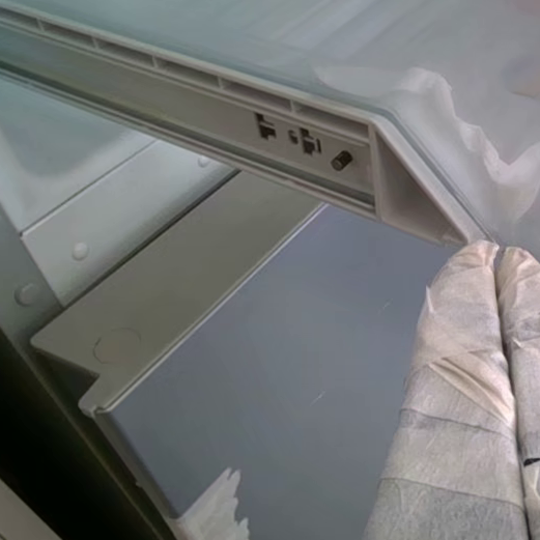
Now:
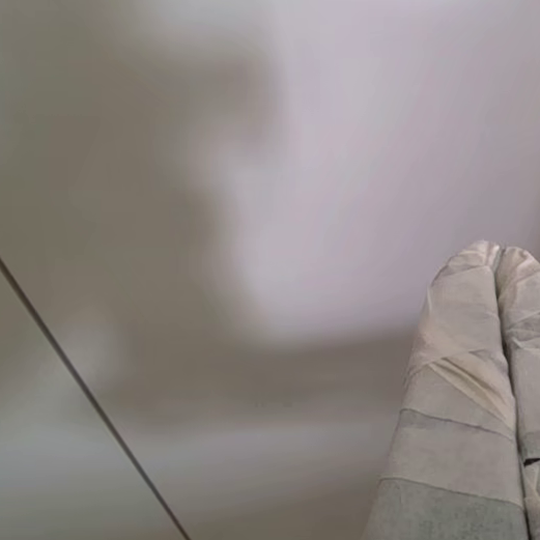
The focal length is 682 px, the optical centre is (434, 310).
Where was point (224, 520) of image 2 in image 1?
out of view
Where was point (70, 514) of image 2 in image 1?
out of view
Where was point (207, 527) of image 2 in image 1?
out of view
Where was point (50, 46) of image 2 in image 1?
out of view
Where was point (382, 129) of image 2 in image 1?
out of view
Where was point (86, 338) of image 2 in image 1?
out of view
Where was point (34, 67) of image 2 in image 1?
out of view
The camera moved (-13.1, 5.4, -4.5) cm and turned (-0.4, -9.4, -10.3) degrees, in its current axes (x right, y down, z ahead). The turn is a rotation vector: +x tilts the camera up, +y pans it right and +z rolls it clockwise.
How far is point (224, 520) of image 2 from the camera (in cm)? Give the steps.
Match in image 1: out of view, so can't triangulate
Depth ≈ 68.2 cm
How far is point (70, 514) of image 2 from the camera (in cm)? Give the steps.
Match in image 1: out of view, so can't triangulate
Depth ≈ 60.2 cm
